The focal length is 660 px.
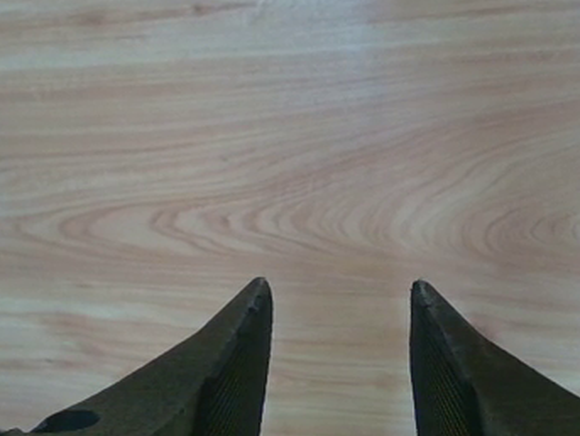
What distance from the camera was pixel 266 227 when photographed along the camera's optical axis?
25.3 cm

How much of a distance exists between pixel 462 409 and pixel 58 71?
200 millimetres

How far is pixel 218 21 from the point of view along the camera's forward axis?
0.688 ft

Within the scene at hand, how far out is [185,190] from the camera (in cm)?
25.2

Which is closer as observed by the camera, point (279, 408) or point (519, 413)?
point (519, 413)

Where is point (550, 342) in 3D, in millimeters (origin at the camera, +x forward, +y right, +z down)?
(250, 101, 48)

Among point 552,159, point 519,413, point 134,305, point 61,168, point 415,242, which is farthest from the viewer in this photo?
point 134,305

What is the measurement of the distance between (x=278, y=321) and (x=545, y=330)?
0.108 m

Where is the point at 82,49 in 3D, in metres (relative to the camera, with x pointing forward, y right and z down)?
(0.228, -0.070, -0.057)

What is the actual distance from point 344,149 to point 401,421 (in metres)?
0.140

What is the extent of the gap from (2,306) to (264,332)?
23.3 cm

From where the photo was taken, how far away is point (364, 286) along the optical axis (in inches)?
10.12

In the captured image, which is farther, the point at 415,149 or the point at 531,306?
the point at 531,306

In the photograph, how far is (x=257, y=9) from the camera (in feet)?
0.670

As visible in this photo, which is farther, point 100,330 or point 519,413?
point 100,330

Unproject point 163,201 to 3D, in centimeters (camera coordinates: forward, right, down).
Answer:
(25.8, -4.8, -0.6)

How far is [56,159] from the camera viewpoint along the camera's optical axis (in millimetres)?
259

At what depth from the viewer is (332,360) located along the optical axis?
285mm

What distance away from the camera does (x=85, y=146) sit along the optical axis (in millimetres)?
252

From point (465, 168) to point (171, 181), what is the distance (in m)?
0.108

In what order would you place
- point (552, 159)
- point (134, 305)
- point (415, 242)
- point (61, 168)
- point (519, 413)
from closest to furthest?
point (519, 413) < point (552, 159) < point (415, 242) < point (61, 168) < point (134, 305)

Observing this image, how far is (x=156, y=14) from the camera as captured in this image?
214mm

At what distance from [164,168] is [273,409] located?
13.3cm
